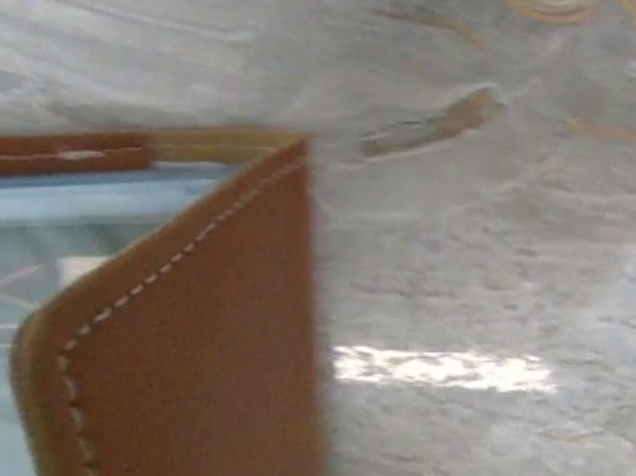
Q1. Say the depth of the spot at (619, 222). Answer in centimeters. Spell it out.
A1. Thirteen centimetres

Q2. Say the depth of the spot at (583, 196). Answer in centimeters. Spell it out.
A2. Thirteen centimetres

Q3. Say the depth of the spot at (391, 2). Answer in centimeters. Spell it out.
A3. Thirteen centimetres

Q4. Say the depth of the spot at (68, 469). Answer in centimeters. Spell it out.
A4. Six centimetres

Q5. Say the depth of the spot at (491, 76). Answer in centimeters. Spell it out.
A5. Thirteen centimetres

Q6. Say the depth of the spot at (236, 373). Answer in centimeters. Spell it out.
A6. Ten centimetres

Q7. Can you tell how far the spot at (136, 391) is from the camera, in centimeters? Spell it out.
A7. Seven centimetres

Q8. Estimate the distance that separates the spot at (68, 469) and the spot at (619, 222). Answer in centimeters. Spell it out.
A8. Ten centimetres

